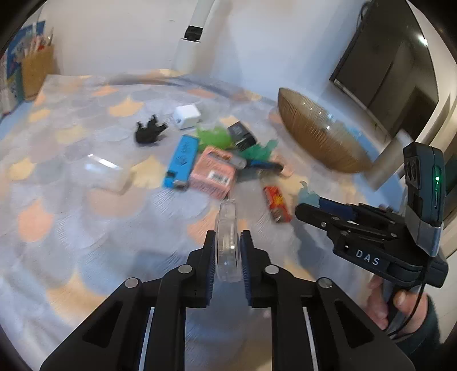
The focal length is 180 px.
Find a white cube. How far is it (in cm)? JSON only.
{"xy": [187, 116], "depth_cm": 21.8}
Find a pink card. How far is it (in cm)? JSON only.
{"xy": [213, 175], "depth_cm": 17.1}
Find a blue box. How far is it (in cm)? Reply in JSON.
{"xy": [181, 163], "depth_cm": 17.8}
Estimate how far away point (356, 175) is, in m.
0.393
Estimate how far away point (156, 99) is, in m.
0.241
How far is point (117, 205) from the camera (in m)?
0.136
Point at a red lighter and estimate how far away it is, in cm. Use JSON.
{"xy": [276, 203], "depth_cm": 19.1}
